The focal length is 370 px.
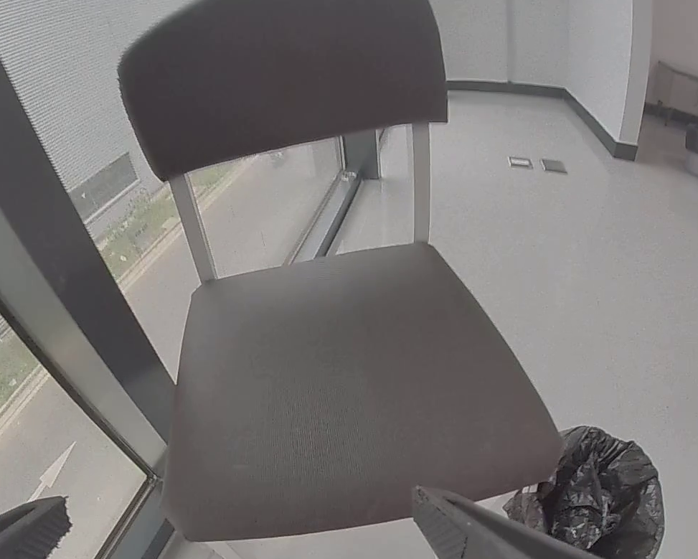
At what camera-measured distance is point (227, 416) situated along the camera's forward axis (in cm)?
34.7

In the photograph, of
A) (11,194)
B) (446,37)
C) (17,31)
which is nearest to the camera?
(11,194)

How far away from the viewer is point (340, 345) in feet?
1.39

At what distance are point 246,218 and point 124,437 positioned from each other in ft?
2.07

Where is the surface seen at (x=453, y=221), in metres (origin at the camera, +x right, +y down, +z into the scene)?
(0.403, -0.219, 1.463)

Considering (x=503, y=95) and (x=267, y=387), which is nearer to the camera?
(x=267, y=387)

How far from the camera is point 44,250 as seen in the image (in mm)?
238

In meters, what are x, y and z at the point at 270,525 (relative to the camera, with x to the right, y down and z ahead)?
(-0.055, 0.208, 0.272)

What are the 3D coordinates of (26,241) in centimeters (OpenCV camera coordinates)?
(-24.8, -3.7, 22.0)

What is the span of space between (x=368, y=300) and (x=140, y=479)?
586 mm

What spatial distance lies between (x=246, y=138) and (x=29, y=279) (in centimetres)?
29.8

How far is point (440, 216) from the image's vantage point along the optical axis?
1499 millimetres

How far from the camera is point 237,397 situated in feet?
1.20

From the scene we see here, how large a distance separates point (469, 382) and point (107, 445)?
1.904 feet

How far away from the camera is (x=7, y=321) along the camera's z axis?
0.32m

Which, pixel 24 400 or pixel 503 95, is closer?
pixel 24 400

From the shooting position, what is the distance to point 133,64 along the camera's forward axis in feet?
1.15

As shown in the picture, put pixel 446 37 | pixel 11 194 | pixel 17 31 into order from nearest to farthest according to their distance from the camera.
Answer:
pixel 11 194 → pixel 17 31 → pixel 446 37

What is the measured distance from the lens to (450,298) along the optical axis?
0.48 m

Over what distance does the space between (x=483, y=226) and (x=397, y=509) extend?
128.4 cm

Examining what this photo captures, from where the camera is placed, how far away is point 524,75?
281.2 cm

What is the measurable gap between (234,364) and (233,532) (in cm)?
18.5

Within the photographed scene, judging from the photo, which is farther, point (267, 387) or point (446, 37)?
point (446, 37)
